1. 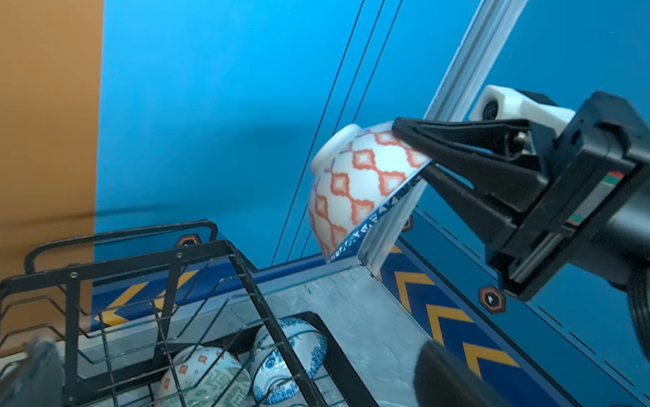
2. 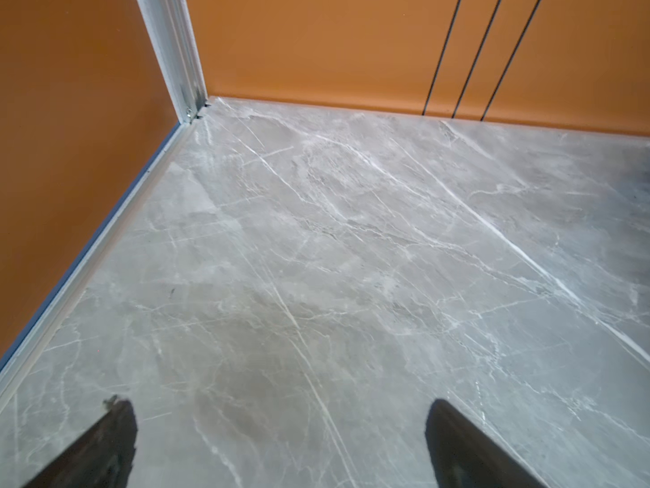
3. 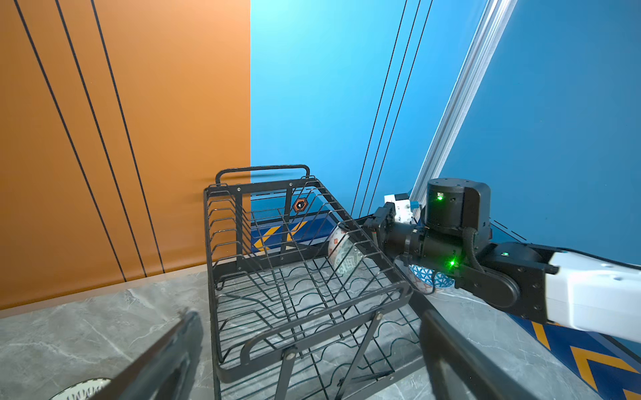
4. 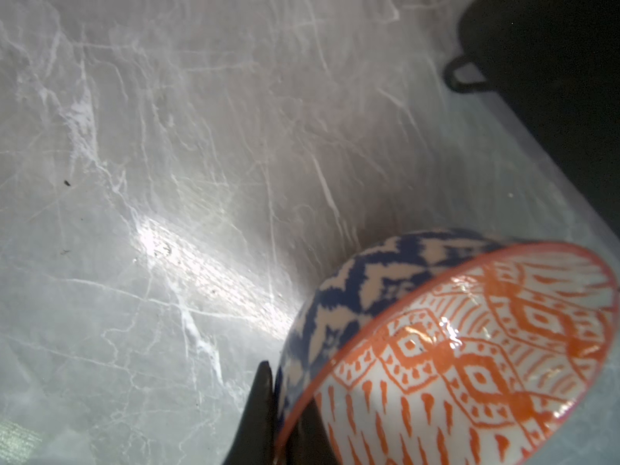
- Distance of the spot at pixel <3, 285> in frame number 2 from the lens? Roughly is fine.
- Approx. 222 mm.
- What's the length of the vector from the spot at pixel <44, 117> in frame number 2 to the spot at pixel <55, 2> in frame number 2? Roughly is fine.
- Approx. 95 mm.
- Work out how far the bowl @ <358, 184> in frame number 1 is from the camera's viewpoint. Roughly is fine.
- Approx. 232 mm.
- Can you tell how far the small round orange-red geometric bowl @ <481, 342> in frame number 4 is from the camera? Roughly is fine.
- Approx. 122 mm.
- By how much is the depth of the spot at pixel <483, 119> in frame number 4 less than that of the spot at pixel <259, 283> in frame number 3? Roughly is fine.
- 375 mm.
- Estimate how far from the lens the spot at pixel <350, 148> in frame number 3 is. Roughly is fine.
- Approx. 595 mm.
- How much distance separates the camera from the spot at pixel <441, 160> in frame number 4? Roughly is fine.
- Approx. 137 mm.
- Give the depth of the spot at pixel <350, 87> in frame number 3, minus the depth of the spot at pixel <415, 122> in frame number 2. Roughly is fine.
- 119 mm.
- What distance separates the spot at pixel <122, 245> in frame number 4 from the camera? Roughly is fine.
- Approx. 129 mm.
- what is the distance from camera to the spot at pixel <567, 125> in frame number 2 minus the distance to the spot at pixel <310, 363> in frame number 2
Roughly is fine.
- Approx. 210 mm.
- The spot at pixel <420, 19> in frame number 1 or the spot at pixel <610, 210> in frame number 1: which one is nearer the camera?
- The spot at pixel <610, 210> in frame number 1.
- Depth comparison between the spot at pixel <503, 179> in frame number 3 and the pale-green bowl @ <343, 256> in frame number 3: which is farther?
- The spot at pixel <503, 179> in frame number 3.
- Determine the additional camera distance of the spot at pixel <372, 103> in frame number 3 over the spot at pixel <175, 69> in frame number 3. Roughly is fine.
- Approx. 193 mm.
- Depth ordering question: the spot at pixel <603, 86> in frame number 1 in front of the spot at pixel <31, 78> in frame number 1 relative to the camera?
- No.
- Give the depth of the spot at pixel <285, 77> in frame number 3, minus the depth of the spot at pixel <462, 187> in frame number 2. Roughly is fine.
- 112 mm.
